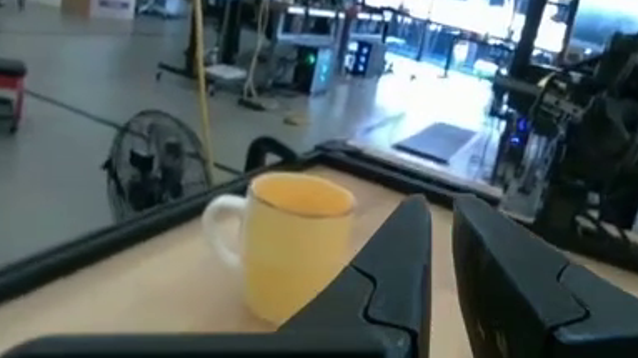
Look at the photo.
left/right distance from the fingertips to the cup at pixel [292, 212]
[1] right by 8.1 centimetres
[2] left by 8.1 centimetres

[2] left by 8.1 centimetres

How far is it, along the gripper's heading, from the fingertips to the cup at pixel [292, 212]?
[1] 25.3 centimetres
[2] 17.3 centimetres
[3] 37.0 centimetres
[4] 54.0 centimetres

[1] 25.3 centimetres

